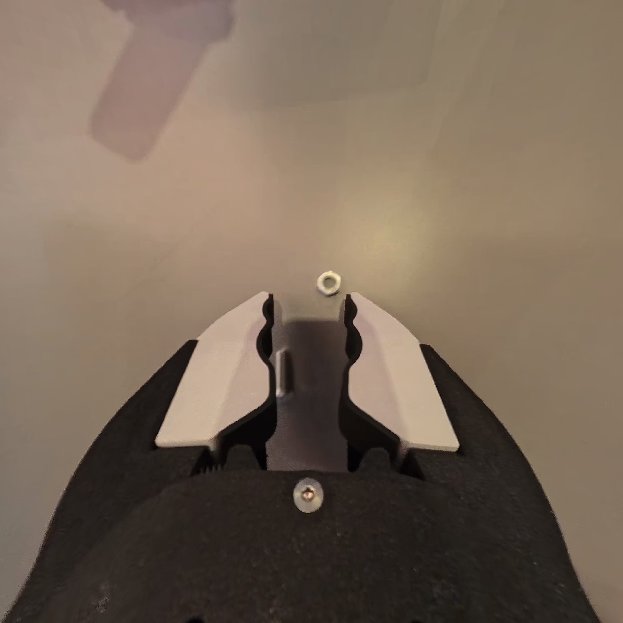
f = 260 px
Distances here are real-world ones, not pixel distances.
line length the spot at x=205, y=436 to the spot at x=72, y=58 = 26 centimeters.
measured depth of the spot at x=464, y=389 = 8 centimeters.
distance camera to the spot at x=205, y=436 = 6 centimeters.
